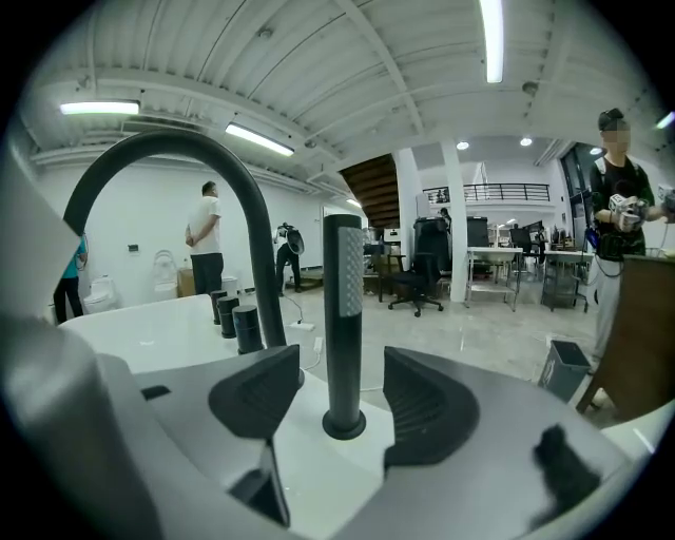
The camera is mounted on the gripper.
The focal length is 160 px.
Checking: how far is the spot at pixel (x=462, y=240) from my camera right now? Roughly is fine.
about 199 cm

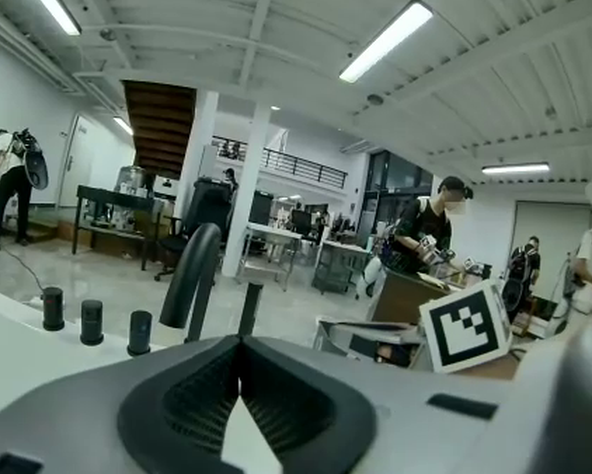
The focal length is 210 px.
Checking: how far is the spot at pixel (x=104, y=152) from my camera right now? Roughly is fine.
about 361 cm

